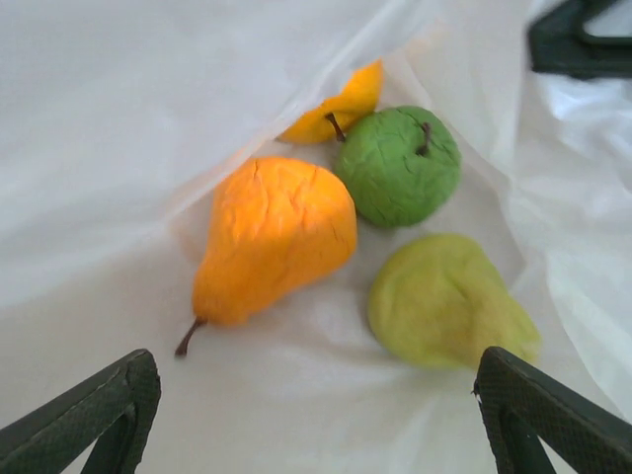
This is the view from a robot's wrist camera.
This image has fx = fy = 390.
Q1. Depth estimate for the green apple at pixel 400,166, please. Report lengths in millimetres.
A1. Maybe 200 millimetres.

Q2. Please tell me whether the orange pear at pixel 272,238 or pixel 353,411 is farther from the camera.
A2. Pixel 353,411 is the more distant one.

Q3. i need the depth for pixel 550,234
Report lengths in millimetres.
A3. The camera is 310 millimetres from pixel 550,234.

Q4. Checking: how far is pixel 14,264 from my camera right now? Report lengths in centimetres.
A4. Somewhere near 16.5 centimetres.

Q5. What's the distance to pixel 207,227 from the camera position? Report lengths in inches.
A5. 8.1 inches or so.

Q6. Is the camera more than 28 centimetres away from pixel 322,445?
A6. No.

